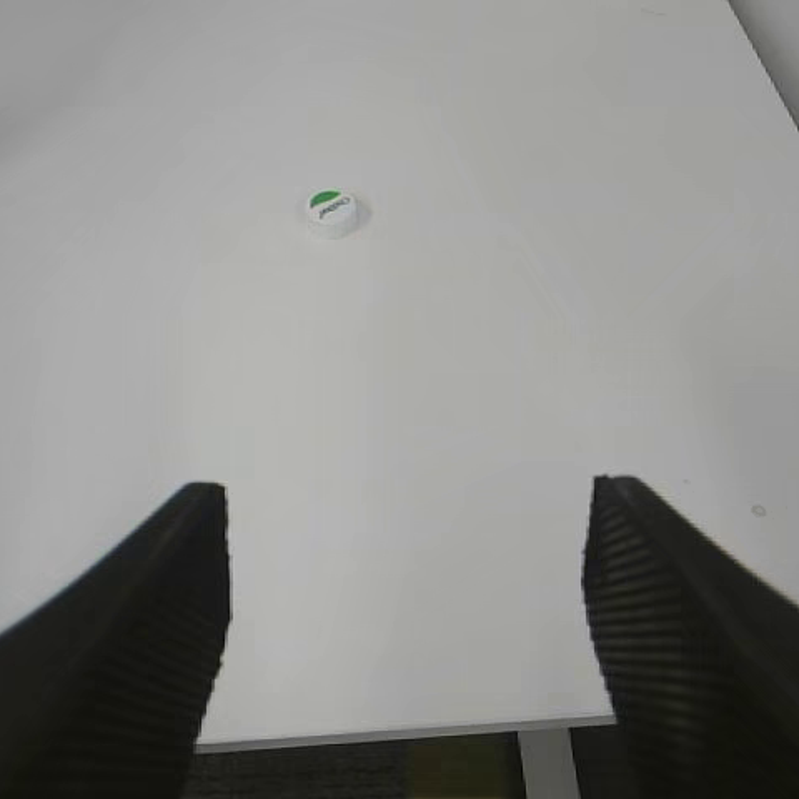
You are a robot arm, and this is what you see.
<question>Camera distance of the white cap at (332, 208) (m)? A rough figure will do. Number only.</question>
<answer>0.54</answer>
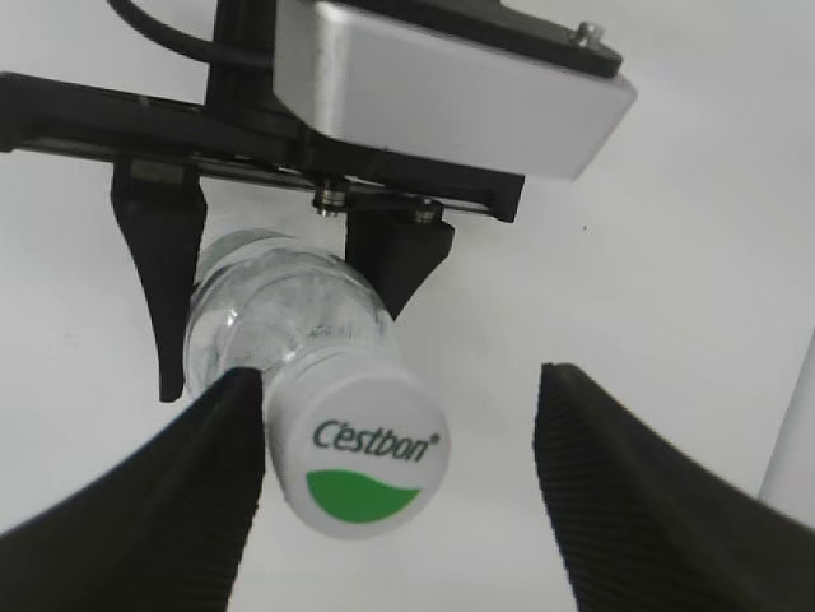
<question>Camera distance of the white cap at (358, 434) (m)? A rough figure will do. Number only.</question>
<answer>0.13</answer>
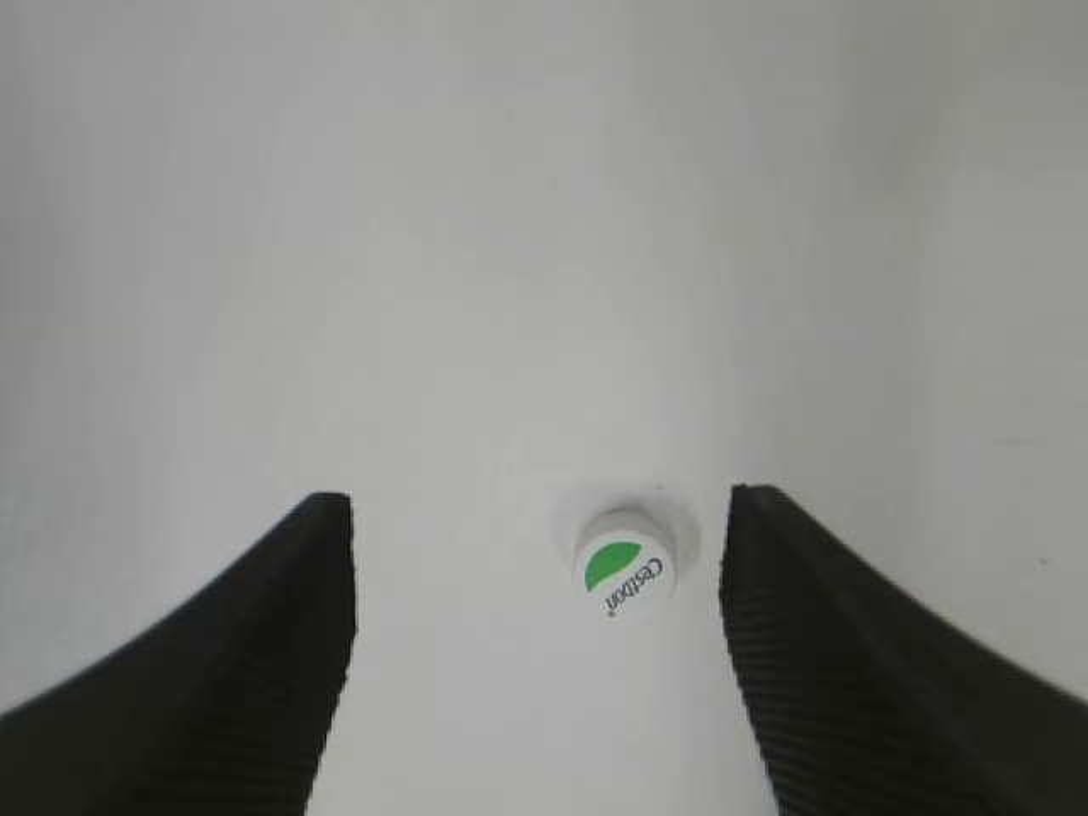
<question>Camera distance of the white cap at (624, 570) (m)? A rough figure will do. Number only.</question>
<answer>0.26</answer>
